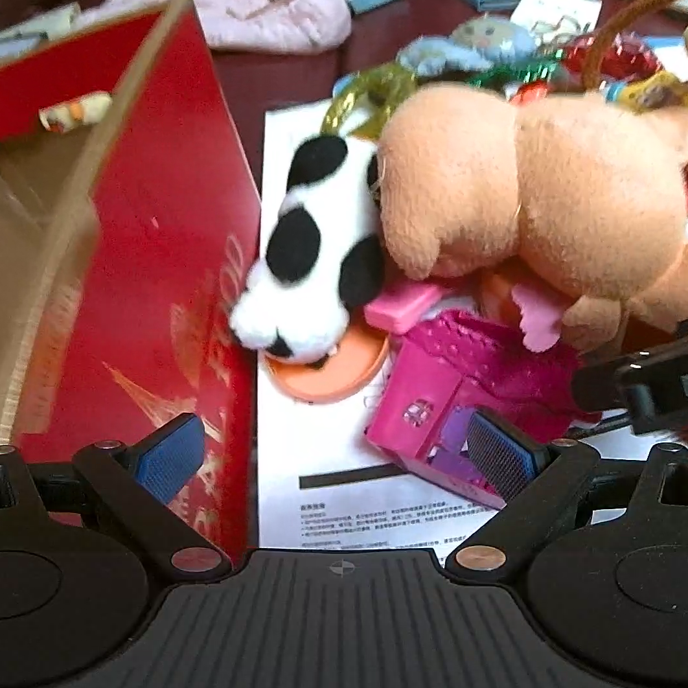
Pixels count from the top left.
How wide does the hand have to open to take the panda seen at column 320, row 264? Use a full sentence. The estimated width of the panda seen at column 320, row 264 is 2.9 inches.
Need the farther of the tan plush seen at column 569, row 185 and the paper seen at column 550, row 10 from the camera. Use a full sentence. Of the pair the tan plush seen at column 569, row 185 and the paper seen at column 550, row 10, the one farther out is the paper.
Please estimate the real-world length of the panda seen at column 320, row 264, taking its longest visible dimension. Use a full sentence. A ruler laid along the panda seen at column 320, row 264 would read about 6.3 inches.
